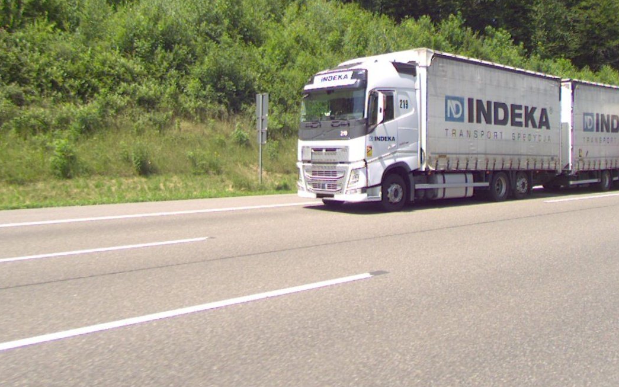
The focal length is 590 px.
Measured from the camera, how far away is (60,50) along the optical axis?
21778 mm

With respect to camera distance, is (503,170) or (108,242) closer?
(108,242)

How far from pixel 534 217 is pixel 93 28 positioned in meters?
19.4

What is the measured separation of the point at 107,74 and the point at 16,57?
3348 mm

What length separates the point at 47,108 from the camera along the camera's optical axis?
19952mm

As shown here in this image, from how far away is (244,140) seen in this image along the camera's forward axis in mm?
24583

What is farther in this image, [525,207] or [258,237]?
[525,207]

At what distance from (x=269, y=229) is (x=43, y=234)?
396 centimetres

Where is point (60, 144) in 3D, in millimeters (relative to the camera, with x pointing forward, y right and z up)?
(18152, -7823, 1488)

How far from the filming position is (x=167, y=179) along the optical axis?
20190 mm

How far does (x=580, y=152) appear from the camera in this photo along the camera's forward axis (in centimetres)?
2112

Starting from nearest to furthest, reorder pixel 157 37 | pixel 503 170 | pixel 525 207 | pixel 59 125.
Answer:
pixel 525 207
pixel 503 170
pixel 59 125
pixel 157 37

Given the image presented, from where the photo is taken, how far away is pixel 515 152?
59.4ft

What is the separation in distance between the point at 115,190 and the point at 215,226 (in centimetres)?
819

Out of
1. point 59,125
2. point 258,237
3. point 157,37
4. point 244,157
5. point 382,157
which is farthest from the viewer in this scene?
point 157,37

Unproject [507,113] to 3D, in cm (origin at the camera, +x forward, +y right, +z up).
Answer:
(1779, 597, 233)

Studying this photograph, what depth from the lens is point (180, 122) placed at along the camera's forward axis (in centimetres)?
2372

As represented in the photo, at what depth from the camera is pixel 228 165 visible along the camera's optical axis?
22.3 metres

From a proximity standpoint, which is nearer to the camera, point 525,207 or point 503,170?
point 525,207

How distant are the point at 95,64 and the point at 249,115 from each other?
6998 mm

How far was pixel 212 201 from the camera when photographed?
16.7 meters

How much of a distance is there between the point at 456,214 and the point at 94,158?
39.0 ft

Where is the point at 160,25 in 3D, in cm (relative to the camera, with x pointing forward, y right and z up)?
(2546, -660, 716)
